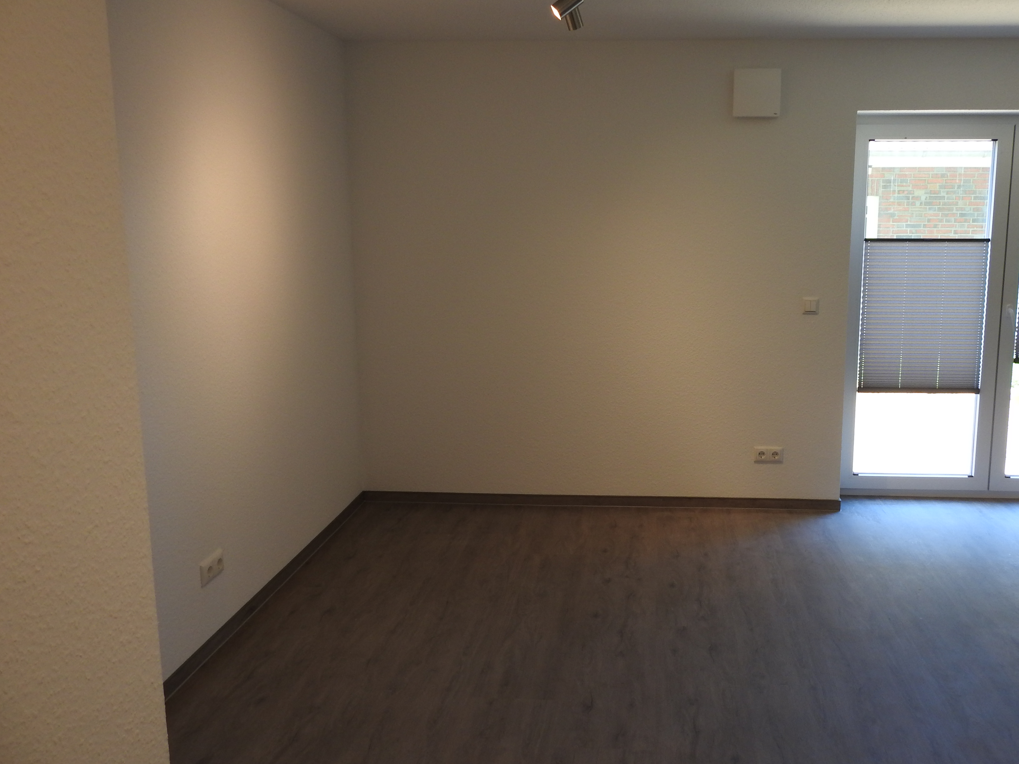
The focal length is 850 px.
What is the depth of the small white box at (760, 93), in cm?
421.4
